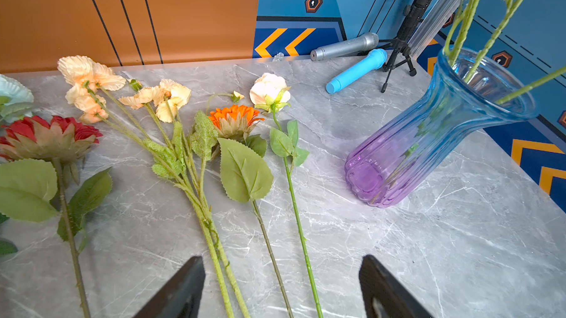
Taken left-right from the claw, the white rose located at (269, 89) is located three centimetres left.
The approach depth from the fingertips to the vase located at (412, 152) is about seventeen centimetres.
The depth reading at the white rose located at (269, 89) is thirty-eight centimetres.
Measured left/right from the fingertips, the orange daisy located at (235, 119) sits seven centimetres left.
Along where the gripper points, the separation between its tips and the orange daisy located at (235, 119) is twenty-three centimetres.
